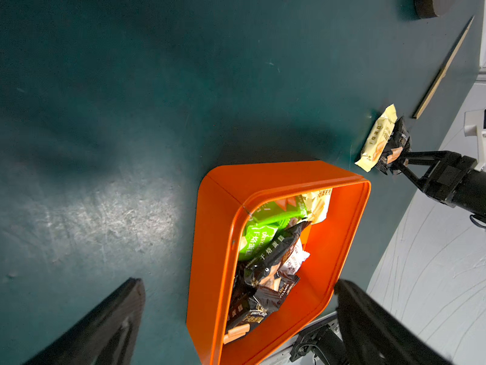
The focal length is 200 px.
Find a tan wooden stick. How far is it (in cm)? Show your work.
Location: (443, 70)
Edge pixels: (415, 118), (471, 23)
Span in the image = √((471 − 415)² + (118 − 23)²) = 110 px
Physical span ≈ 21.6 cm
Depth = focal length × physical span / span in the image = 200 × 21.6 / 110 = 39.3 cm
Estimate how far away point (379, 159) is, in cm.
33.5
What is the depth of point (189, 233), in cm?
17.5
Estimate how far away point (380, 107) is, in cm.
29.6
